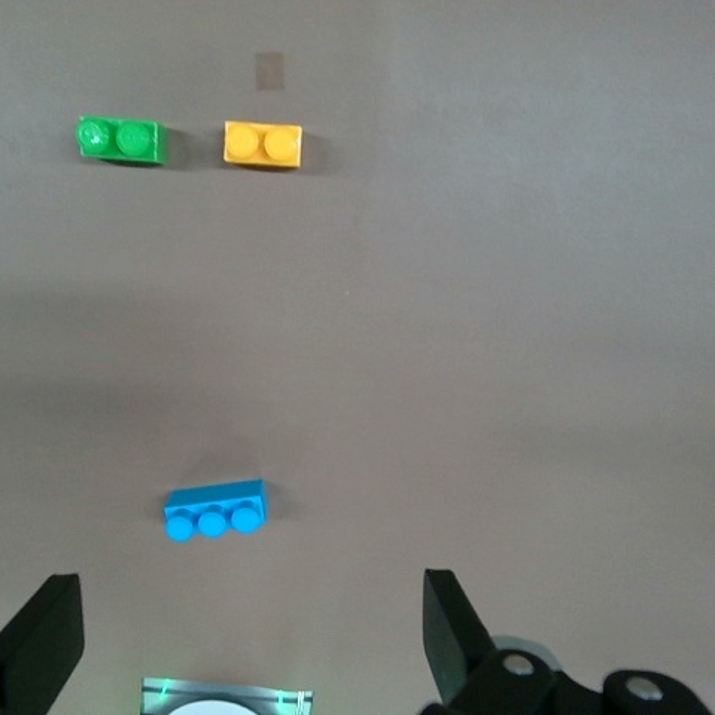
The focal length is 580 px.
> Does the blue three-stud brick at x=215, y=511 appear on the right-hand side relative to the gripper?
no
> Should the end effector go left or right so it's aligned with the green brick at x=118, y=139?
left
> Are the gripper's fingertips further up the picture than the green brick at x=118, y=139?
no
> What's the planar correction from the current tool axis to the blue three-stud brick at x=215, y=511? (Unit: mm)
63mm left, 109mm down
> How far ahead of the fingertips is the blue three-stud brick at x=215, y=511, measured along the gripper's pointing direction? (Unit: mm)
369mm
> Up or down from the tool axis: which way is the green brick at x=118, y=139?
up
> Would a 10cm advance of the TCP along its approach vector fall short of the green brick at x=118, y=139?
yes
